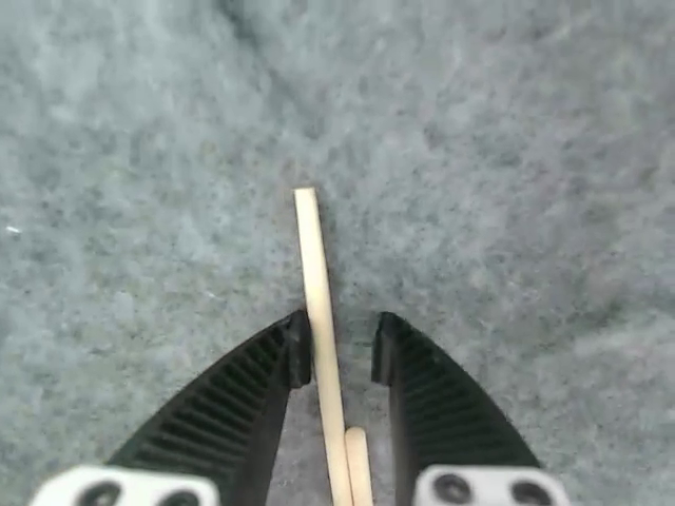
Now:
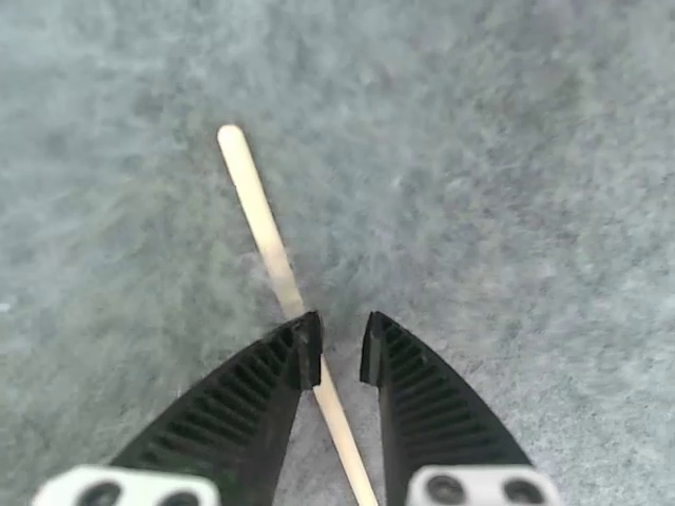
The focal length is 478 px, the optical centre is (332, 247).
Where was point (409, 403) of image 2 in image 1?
on the gripper
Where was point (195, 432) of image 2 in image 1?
on the gripper
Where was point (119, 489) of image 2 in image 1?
on the gripper
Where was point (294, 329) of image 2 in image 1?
on the gripper
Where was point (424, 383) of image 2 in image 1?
on the gripper
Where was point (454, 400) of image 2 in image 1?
on the gripper
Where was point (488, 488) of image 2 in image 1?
on the gripper
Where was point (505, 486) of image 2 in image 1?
on the gripper
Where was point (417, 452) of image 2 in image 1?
on the gripper
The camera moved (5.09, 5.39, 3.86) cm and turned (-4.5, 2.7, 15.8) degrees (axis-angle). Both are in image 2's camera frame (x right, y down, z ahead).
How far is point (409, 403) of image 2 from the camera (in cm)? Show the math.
In image 1: it moves with the camera, so can't triangulate
Estimated depth: about 9.8 cm
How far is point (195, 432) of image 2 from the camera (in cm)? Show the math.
In image 1: it moves with the camera, so can't triangulate
Estimated depth: about 8.8 cm
